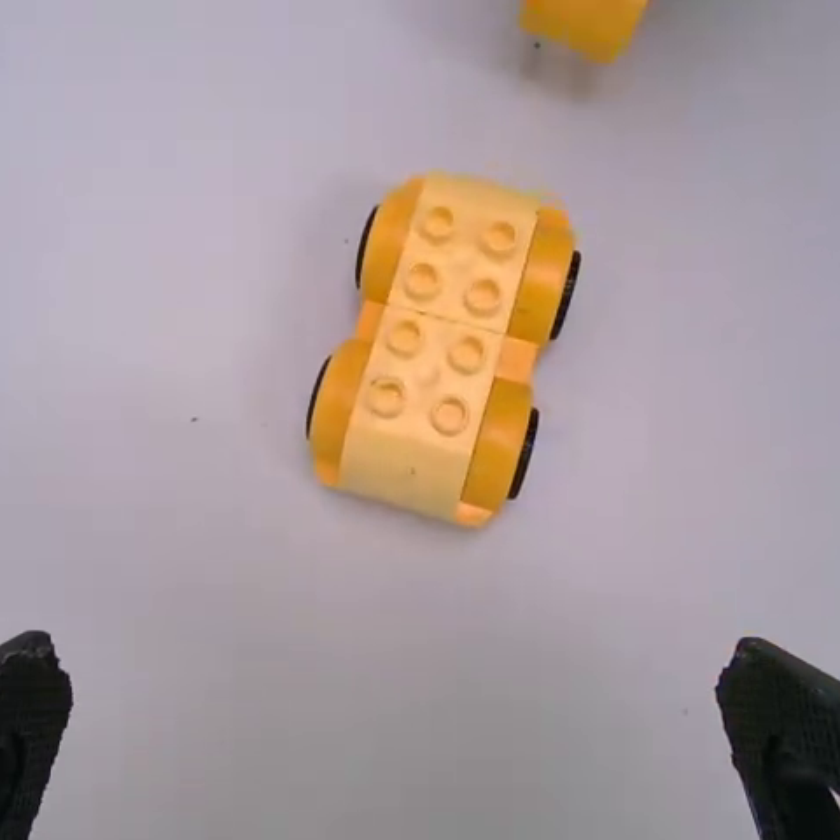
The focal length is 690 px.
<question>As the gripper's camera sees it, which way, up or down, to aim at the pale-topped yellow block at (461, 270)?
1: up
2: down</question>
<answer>1</answer>
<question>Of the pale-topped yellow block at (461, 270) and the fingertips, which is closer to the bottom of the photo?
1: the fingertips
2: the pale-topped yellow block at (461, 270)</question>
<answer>1</answer>
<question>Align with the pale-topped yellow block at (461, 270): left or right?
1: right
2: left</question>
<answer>1</answer>
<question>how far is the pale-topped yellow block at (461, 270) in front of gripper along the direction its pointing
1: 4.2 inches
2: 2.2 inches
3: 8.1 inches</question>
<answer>1</answer>
